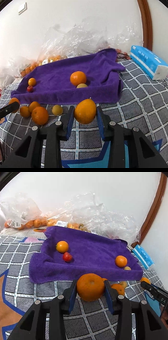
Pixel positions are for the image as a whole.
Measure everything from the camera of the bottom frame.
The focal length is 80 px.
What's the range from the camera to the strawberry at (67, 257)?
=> Approx. 18.0cm.
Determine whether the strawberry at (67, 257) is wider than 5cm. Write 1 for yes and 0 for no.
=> 0
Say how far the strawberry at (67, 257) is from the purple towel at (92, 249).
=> Approx. 12.6cm.
